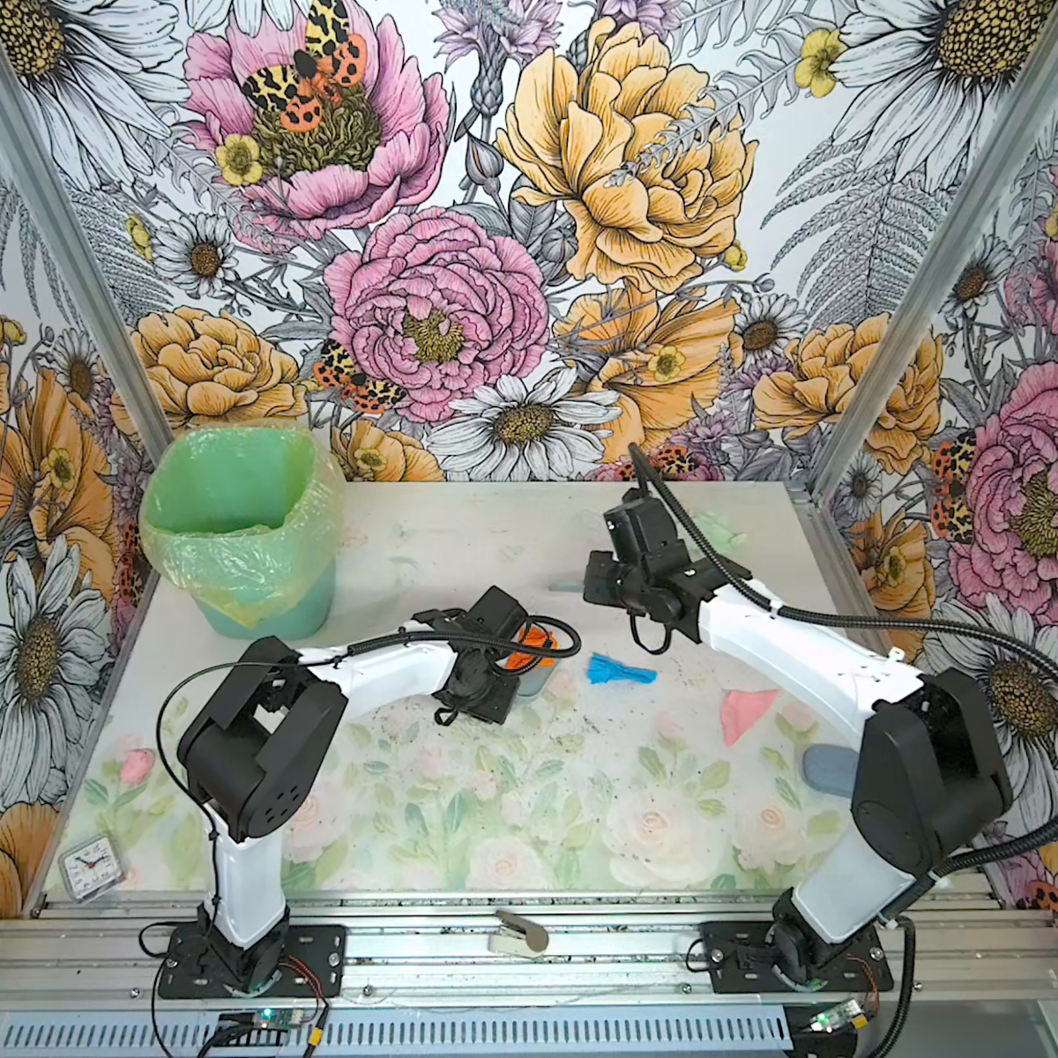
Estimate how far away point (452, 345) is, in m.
1.047
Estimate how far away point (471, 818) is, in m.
0.857
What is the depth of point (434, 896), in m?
0.815
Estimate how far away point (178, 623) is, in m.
1.017
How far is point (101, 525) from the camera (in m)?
0.998
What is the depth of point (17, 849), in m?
0.815
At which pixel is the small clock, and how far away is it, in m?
(92, 868), 0.793 m
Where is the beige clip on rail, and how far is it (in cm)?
(515, 934), 75.4 cm
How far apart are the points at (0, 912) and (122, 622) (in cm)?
41.4
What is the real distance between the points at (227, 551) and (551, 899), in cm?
58.0
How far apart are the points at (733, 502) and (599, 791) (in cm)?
64.0
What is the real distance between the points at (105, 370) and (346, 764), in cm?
68.7
